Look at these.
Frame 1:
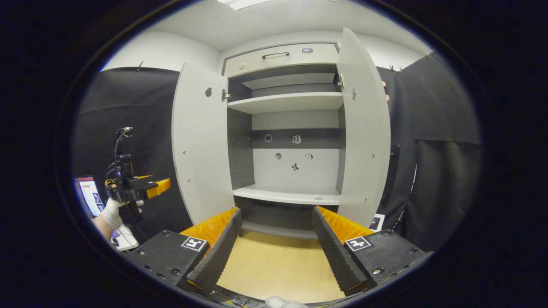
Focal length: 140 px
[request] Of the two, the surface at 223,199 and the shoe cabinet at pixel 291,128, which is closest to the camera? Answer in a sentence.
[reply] Of the two, the surface at 223,199 and the shoe cabinet at pixel 291,128, the one nearest the camera is the surface at 223,199.
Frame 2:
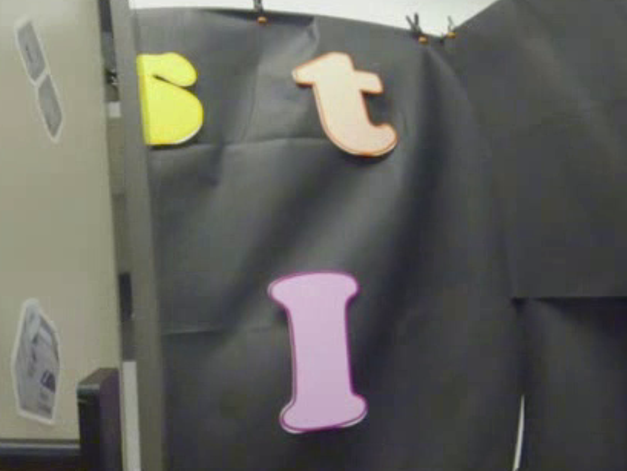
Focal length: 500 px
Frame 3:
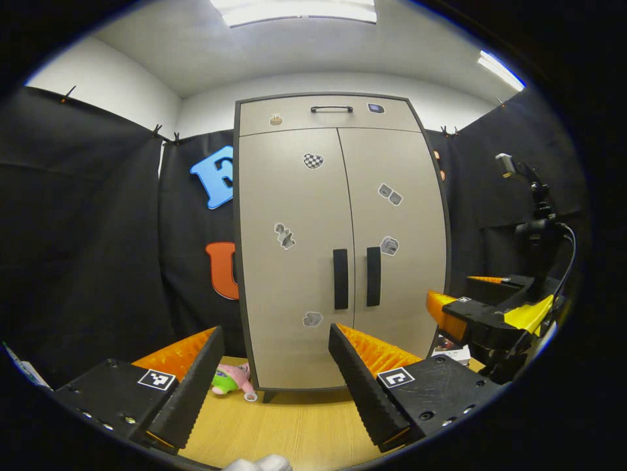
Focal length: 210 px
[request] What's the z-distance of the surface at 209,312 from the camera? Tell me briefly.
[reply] The scene depth at the surface at 209,312 is 854mm.
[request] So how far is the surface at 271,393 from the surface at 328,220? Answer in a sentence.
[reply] Measured point to point, the surface at 271,393 and the surface at 328,220 are 667mm apart.
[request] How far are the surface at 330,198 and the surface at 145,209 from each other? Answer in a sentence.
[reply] Measured in 3D, the distance from the surface at 330,198 to the surface at 145,209 is 847mm.
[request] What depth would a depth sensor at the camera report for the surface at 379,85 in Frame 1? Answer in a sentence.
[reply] The camera is separated from the surface at 379,85 in Frame 1 by 148mm.
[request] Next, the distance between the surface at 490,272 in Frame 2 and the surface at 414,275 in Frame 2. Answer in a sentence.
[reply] The surface at 490,272 in Frame 2 and the surface at 414,275 in Frame 2 are 186mm apart.
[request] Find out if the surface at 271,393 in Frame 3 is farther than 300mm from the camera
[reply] Yes.
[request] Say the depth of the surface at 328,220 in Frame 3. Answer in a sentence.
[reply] The camera is separated from the surface at 328,220 in Frame 3 by 479mm.
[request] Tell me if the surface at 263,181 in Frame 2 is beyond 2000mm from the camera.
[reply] No.
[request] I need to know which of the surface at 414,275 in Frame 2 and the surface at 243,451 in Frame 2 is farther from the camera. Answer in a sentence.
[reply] Comparing the surface at 243,451 in Frame 2 and the surface at 414,275 in Frame 2, the more distant object is the surface at 414,275 in Frame 2.
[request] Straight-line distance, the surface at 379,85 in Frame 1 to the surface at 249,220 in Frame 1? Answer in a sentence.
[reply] A straight line from the surface at 379,85 in Frame 1 to the surface at 249,220 in Frame 1 would be 885mm long.
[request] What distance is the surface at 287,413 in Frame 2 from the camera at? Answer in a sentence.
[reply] The range from the camera to the surface at 287,413 in Frame 2 is 833mm.
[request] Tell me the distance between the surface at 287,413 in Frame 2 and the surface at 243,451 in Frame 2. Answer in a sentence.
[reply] A straight line from the surface at 287,413 in Frame 2 to the surface at 243,451 in Frame 2 would be 115mm long.
